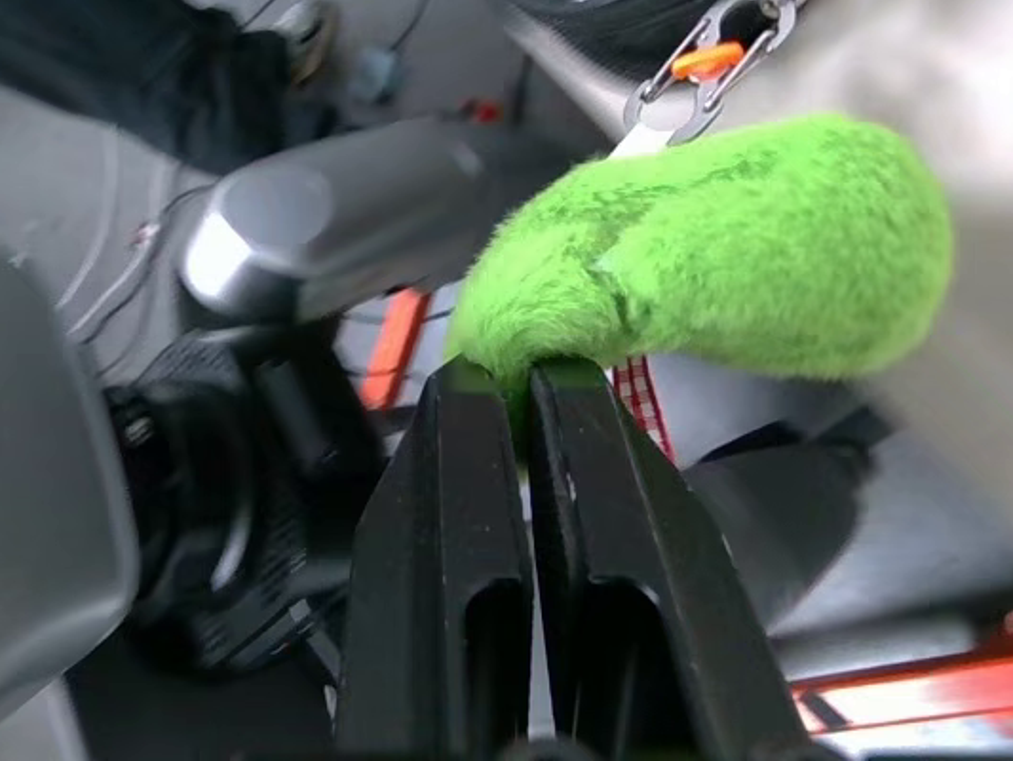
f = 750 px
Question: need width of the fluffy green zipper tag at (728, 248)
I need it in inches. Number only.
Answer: 1.0

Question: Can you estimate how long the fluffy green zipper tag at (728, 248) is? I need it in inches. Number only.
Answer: 2.1

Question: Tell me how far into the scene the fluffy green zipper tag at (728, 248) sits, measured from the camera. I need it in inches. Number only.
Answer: 3.1

